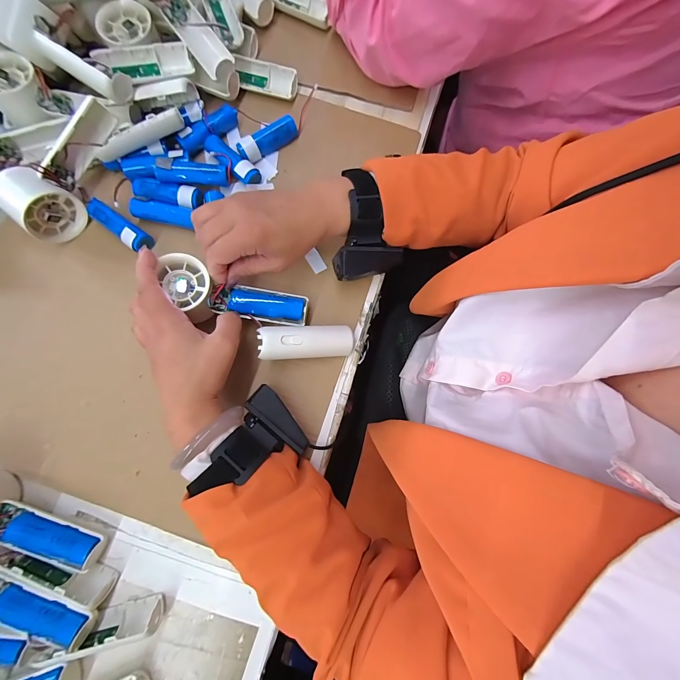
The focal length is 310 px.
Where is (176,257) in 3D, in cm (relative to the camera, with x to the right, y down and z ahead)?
(-15.5, -7.8, 29.5)

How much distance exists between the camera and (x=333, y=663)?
216 mm

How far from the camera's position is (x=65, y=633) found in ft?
0.86

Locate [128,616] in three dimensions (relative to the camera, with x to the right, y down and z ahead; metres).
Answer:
(-0.192, 0.251, 0.282)

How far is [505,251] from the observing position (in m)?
0.24

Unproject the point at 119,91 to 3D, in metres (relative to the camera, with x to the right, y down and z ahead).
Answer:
(-0.230, -0.258, 0.324)

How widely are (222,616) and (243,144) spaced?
478mm

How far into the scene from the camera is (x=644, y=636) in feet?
0.37

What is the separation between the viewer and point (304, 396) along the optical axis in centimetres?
32.6

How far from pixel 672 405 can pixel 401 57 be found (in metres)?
0.39

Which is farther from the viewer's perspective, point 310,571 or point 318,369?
point 318,369

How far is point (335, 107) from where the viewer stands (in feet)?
1.27

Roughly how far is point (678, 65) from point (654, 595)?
0.41 m

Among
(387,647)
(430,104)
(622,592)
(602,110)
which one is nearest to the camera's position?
(622,592)

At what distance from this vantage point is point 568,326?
0.686 ft

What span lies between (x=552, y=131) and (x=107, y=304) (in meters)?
0.54

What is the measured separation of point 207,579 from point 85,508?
13.7cm

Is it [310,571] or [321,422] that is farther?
[321,422]

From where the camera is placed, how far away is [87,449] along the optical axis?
310 mm

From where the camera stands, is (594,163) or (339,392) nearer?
(594,163)

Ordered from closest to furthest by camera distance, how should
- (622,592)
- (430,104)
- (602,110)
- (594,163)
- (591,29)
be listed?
(622,592) < (594,163) < (591,29) < (602,110) < (430,104)

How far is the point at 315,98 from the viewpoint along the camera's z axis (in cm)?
38.1

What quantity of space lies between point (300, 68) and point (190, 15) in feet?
0.42
